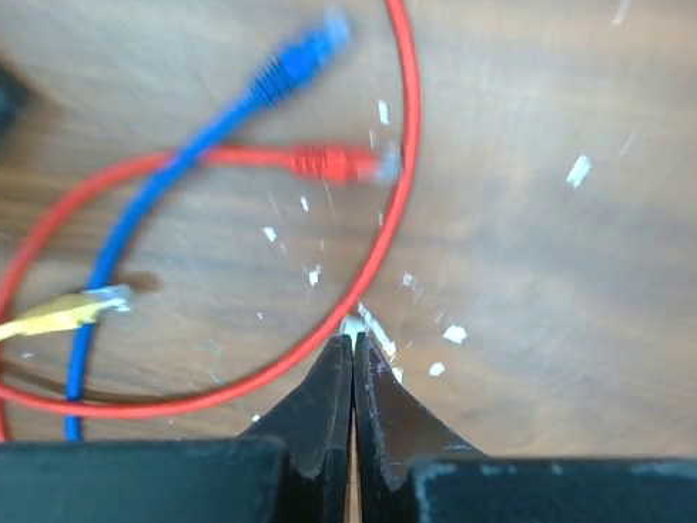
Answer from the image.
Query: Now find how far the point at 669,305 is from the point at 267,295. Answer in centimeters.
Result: around 17.5 centimeters
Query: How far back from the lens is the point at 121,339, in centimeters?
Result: around 25.4 centimeters
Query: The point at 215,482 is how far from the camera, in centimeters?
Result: around 3.3 centimeters
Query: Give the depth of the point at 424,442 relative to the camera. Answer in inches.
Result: around 1.4 inches
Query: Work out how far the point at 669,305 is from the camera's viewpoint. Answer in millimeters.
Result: around 240 millimeters
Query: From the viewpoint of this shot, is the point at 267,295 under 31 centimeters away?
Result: yes
